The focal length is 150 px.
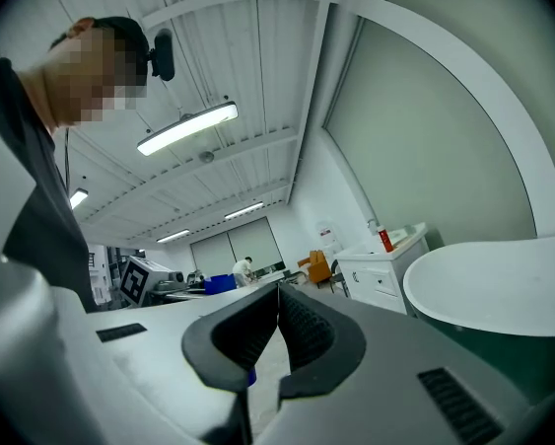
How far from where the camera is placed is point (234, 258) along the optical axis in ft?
14.76

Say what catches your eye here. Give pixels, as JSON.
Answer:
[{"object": "bathtub", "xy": [514, 279]}]

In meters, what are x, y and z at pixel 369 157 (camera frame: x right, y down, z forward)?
(1.070, -0.742, 1.470)

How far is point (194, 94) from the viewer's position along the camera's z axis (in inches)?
46.07

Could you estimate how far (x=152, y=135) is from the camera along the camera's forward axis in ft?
3.71

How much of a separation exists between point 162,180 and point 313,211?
3228 mm

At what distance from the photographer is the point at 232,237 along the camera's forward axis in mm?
4678

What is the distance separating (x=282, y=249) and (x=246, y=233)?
123.4 centimetres

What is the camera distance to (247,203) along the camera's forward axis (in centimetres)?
427.2

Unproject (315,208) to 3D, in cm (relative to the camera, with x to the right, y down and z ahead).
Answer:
(87.9, -31.1, 331.7)

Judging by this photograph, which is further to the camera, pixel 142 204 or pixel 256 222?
pixel 256 222

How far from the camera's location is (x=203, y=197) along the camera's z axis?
3.48 metres

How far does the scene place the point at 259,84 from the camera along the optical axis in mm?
1349

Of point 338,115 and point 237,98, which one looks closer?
point 237,98

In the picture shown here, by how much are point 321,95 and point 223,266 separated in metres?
4.79

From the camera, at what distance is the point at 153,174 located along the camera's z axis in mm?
1982

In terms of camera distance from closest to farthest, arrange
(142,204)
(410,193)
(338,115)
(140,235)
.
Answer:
(410,193), (338,115), (142,204), (140,235)

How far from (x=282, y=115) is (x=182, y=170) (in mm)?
1815
